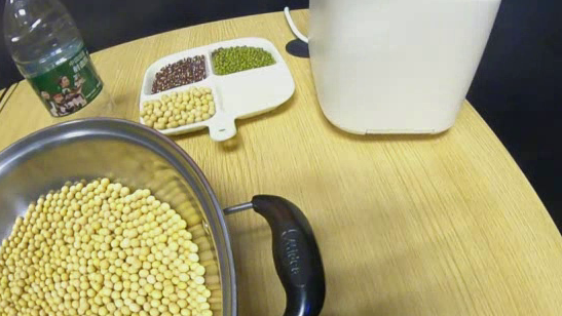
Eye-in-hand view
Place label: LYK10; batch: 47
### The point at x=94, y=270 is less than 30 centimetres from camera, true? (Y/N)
Y.

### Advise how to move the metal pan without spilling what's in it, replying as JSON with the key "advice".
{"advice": "Grip it firmly by its handle, support its weight, and keep it level while moving slowly."}

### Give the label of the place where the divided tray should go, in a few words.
LYK10

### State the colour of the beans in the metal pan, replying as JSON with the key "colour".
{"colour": "yellow"}

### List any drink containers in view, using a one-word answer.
Bottle

